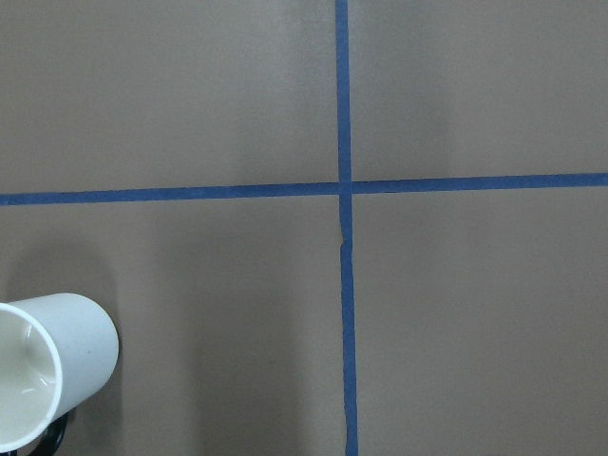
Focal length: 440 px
point [307, 278] depth estimate (inches) ... 13.9
point [86, 165] camera range (inches) ... 14.6
point [281, 163] camera range (inches) ... 14.1
point [201, 203] observed depth (inches) ... 14.2
point [215, 374] range from camera (inches) ... 14.1
estimated depth of point [146, 443] (inches) ... 14.3
